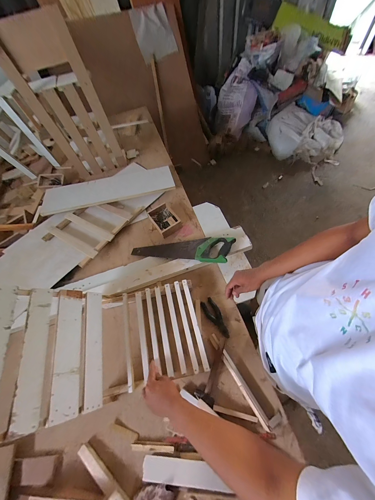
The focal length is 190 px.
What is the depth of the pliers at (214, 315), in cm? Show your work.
Opposite edges: (201, 301), (227, 339)
Real size across the view ≈ 16.3 cm
Size in pixels = sqrt((227 - 201)^2 + (339 - 301)^2) = 46 px
Distance from the camera = focal length * real size / size in pixels = 190 * 16.3 / 46 = 67.3 cm
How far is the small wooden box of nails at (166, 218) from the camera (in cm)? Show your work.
Opposite edges: (155, 207), (174, 232)
Real size across the view ≈ 14.5 cm
Size in pixels = sqrt((174 - 155)^2 + (232 - 207)^2) = 31 px
Distance from the camera = focal length * real size / size in pixels = 190 * 14.5 / 31 = 88.9 cm
